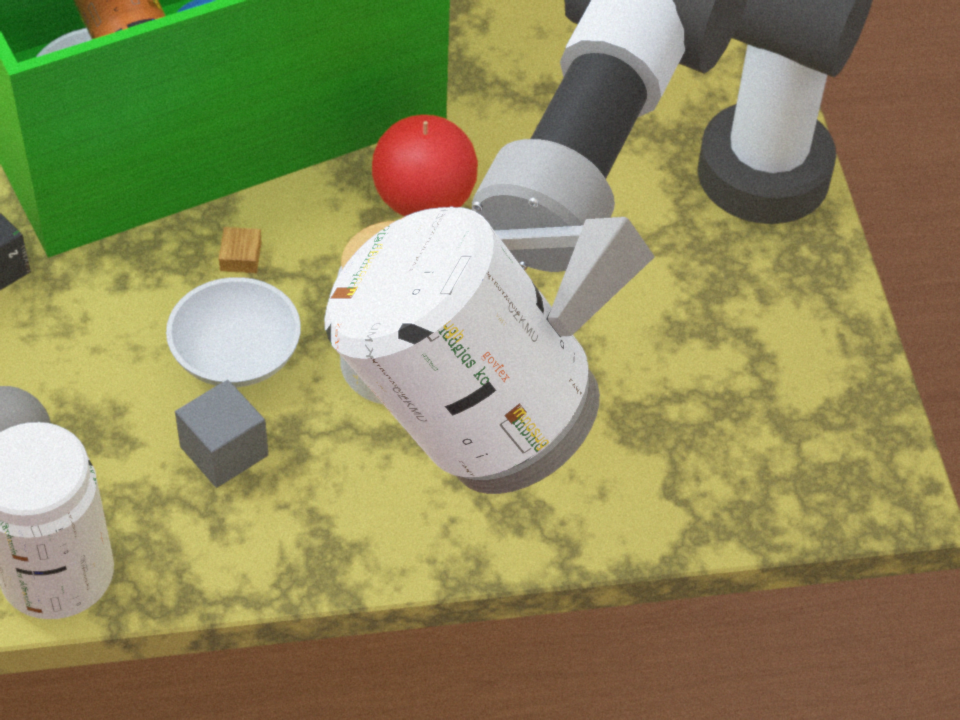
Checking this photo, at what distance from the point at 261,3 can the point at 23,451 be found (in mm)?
338

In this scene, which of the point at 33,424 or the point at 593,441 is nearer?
the point at 33,424

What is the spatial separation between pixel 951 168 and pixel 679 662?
0.741m

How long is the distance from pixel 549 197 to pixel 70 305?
50.2 cm

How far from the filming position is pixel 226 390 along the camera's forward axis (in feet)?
4.097

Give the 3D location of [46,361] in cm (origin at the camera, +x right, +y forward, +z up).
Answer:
(-28.0, 130.8, -0.1)

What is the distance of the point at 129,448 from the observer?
126.8 centimetres

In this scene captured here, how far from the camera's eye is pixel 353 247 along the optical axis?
123.6 cm

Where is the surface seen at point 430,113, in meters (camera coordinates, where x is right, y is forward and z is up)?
(-0.035, 1.439, 0.175)

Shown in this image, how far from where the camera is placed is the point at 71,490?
111.1 centimetres

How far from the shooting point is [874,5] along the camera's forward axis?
250.0 cm

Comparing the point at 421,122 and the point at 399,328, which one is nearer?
the point at 399,328

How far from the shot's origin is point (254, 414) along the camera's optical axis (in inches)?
48.76

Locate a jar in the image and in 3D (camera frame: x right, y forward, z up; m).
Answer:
[463, 350], at (-0.007, 0.873, 0.004)

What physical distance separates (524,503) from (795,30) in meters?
0.341

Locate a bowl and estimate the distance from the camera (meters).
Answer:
[233, 331], 1.323 meters

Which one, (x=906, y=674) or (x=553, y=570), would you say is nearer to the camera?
(x=553, y=570)

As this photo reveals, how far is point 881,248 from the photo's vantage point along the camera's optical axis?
2.257 meters

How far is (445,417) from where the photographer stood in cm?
89.6
